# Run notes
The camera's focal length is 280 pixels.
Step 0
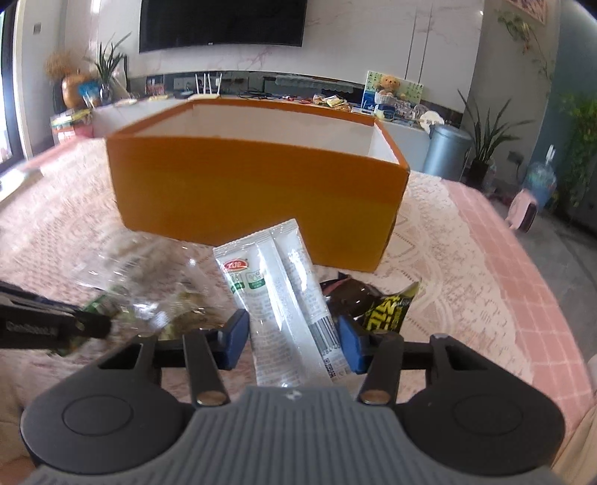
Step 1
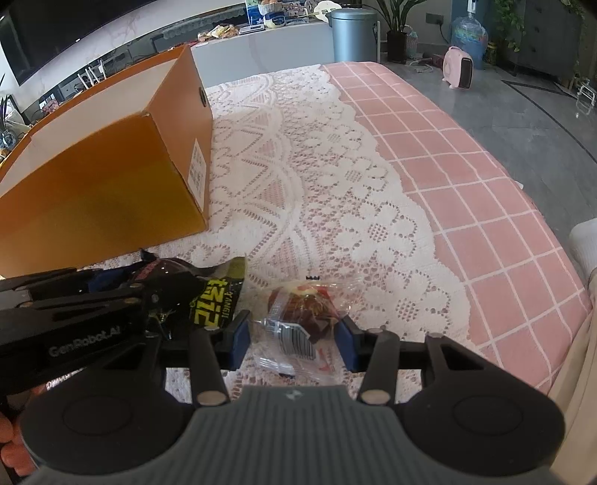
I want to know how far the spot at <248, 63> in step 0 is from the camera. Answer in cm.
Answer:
154.7 centimetres.
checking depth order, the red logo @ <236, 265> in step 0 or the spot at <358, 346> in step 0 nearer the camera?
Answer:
The spot at <358, 346> in step 0.
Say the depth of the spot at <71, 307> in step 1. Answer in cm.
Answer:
8.7 centimetres.
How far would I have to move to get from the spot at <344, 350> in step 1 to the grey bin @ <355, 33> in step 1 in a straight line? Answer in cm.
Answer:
151.5 centimetres.
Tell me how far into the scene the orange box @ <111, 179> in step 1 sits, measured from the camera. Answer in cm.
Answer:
15.6 centimetres.
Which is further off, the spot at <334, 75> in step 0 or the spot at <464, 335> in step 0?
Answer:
The spot at <334, 75> in step 0.
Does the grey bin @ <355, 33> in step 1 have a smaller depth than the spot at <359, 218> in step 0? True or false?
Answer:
False.
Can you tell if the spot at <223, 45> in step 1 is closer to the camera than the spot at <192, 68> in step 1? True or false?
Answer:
False.
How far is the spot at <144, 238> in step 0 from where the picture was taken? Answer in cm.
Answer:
27.6 centimetres.
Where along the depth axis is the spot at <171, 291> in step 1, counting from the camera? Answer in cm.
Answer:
15.4 centimetres.
